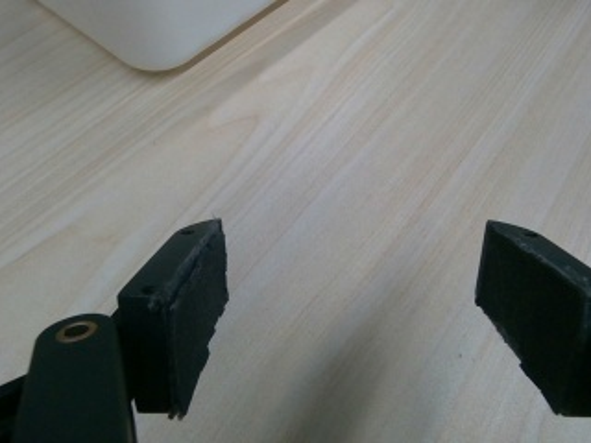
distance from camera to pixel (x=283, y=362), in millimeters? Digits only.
136
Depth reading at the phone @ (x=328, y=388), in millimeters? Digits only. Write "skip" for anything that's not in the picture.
skip
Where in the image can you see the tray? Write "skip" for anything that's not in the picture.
(x=156, y=28)
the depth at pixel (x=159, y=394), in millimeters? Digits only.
71
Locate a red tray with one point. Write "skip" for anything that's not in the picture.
skip
